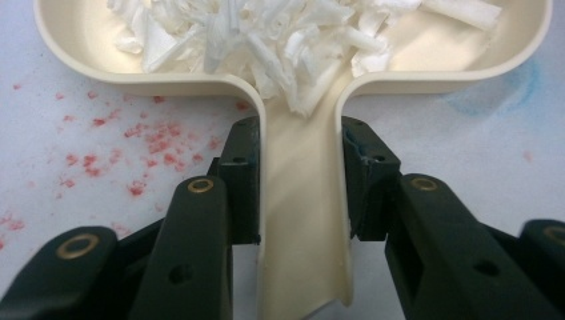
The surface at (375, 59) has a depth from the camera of 10 cm.
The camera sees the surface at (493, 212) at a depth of 11 cm.
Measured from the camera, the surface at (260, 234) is 9 cm away.
